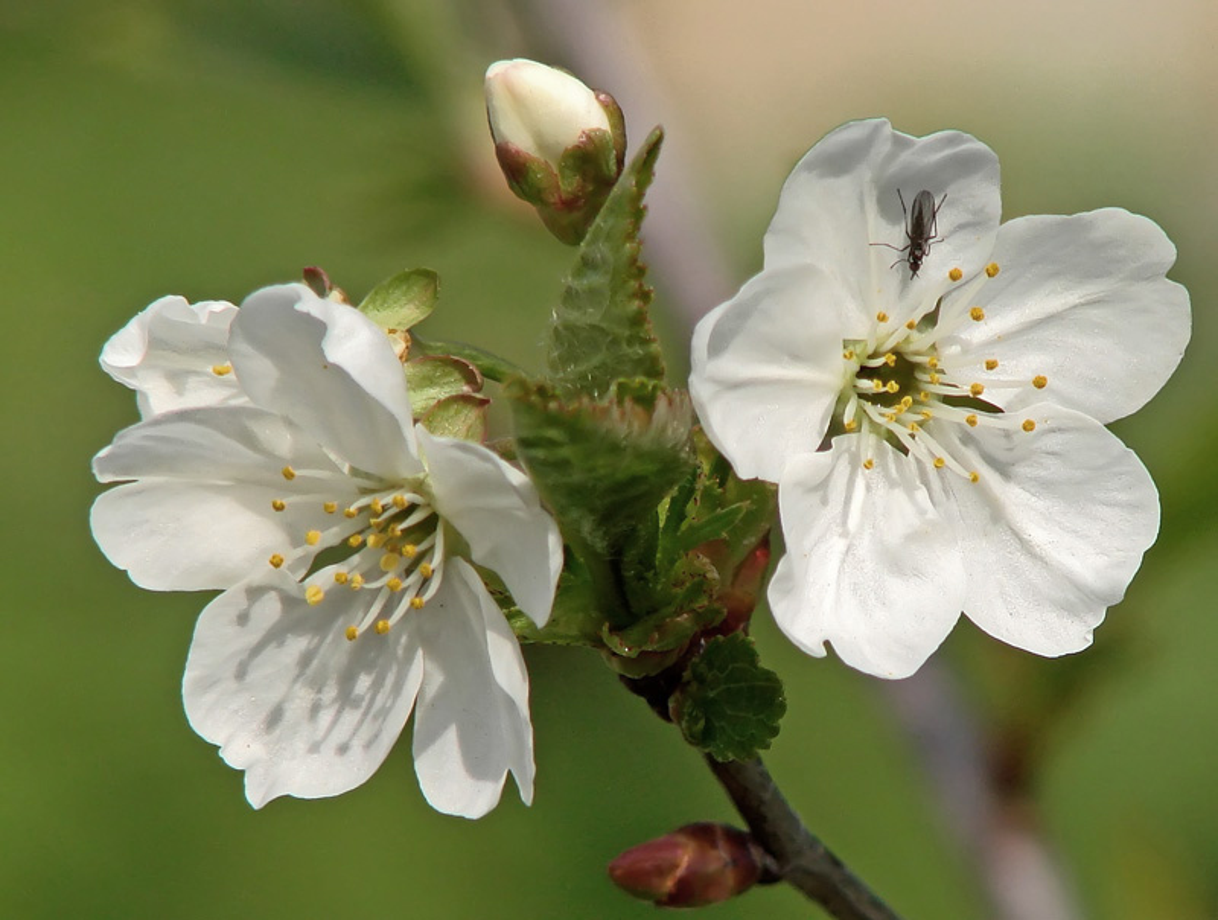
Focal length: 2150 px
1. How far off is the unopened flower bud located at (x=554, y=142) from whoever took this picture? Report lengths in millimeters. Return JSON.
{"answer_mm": 119}
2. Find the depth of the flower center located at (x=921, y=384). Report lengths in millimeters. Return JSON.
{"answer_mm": 125}
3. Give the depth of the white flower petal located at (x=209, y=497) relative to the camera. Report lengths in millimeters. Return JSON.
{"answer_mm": 117}
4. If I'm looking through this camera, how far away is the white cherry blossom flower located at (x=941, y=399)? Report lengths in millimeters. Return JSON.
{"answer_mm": 128}
